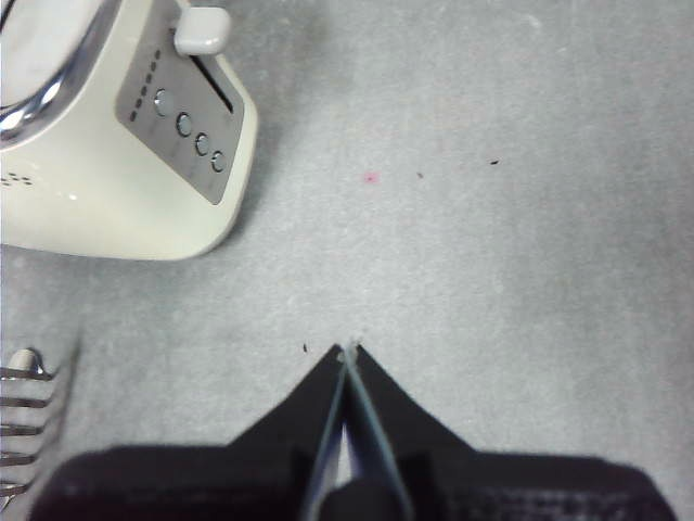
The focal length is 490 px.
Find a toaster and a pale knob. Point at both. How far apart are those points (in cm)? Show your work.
Toaster: pixel (119, 163), depth ≈ 24.7 cm
Pale knob: pixel (202, 29), depth ≈ 25.6 cm
Difference in the image plane ≈ 8.1 cm
Depth difference = 25.6 - 24.7 = 0.9 cm
Total distance = sqrt(difference in the image plane^2 + depth difference^2) = sqrt(8.1^2 + 0.9^2) = 8.1 cm
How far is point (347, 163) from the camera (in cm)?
37.2
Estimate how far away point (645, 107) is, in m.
0.335
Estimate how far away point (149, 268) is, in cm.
38.0
